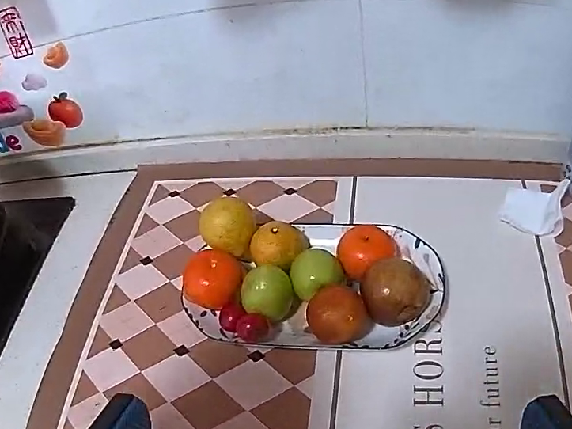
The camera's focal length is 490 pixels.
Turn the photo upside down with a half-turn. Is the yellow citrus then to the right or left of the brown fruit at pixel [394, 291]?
Right.
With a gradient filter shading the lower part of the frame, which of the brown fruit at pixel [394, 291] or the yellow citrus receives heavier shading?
The brown fruit.
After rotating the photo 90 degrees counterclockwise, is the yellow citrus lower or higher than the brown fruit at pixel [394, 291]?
Lower.
